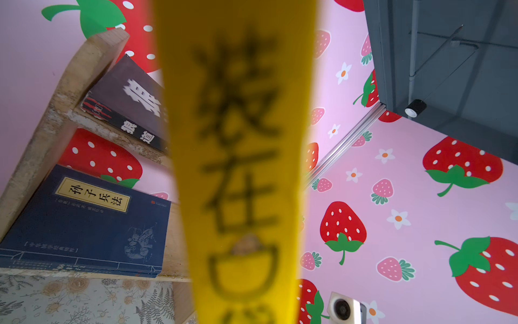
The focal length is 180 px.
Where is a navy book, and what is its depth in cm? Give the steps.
Location: (90, 225)
Edge pixels: (82, 271), (88, 175)
Size in the image = √((88 − 82)² + (271 − 175)²) = 96 px
True size ≈ 13.8 cm
Depth = focal length × true size / size in the image = 180 × 13.8 / 96 = 25.9 cm
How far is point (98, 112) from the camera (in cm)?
16.6
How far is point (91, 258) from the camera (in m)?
0.25
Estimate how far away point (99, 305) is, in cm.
41.8
